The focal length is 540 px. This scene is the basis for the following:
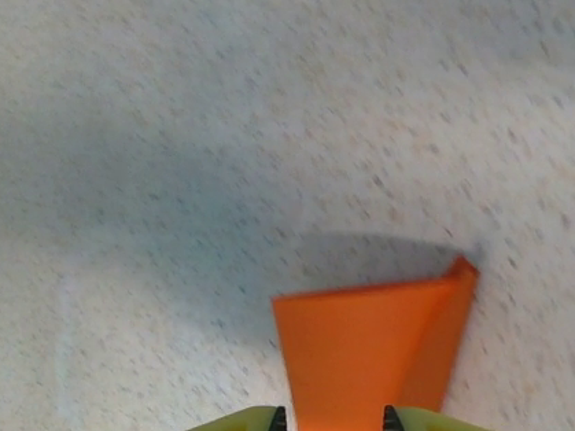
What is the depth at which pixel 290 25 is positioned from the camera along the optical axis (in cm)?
25.7

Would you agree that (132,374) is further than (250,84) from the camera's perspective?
Yes

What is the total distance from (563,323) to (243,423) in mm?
136

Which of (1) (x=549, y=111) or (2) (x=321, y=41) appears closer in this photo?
(1) (x=549, y=111)

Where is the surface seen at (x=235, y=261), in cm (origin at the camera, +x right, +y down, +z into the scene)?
(-2.7, 2.4, 28.4)

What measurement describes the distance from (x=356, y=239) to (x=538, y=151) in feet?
0.27

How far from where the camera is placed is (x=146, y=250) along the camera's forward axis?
13.33 inches

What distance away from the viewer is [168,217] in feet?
1.06

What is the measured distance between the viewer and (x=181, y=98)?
1.028ft

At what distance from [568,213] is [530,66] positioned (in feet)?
0.17

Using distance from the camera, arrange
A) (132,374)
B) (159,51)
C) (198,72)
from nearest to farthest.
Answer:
1. (198,72)
2. (159,51)
3. (132,374)

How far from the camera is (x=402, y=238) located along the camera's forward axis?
8.51 inches

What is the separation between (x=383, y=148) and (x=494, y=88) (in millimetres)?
51

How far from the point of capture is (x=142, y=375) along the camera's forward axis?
0.34 m

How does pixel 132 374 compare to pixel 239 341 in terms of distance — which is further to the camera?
pixel 132 374

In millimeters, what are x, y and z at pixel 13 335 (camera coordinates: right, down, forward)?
(-237, 104, 477)

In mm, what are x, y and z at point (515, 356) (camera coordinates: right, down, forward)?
(82, 50, 185)

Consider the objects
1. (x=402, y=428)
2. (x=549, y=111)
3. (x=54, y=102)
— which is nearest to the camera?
(x=402, y=428)

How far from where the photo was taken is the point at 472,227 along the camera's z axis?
0.643ft

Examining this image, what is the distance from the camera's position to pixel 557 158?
0.18 metres

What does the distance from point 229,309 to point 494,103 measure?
0.556 feet

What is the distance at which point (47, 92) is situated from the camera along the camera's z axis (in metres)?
0.43

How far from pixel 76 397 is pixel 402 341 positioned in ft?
0.96
